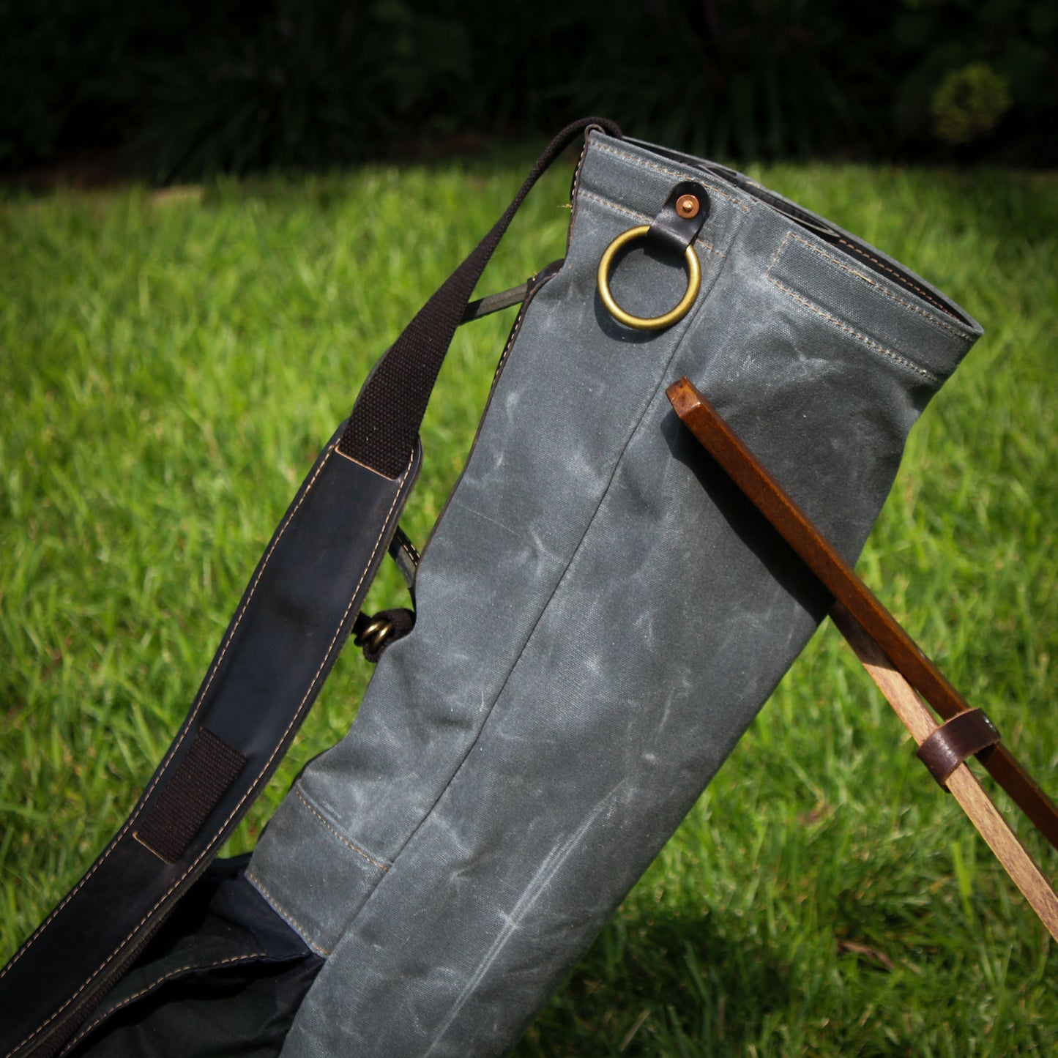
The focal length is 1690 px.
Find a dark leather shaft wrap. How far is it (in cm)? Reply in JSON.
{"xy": [957, 743], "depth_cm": 76.8}
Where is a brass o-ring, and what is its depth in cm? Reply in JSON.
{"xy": [643, 320], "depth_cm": 77.9}
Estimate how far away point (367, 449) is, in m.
0.83
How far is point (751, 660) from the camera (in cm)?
82.6
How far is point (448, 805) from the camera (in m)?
0.82
